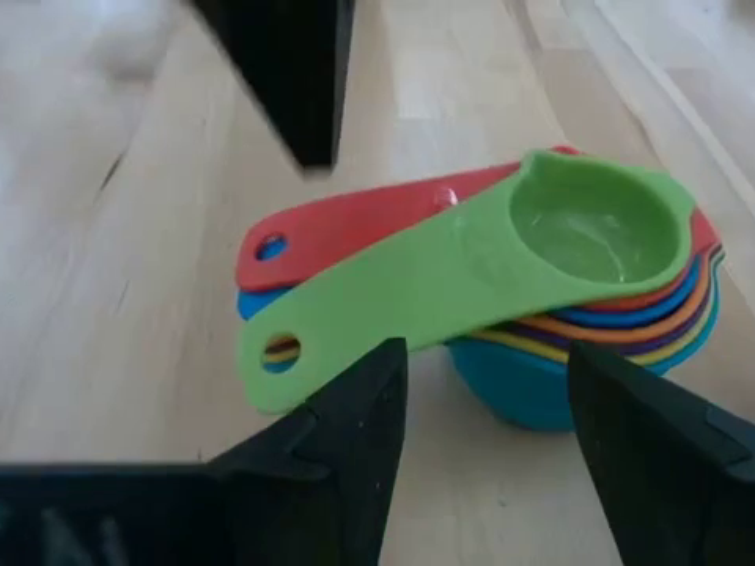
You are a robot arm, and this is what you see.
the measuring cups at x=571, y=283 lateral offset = 0.9 inches right
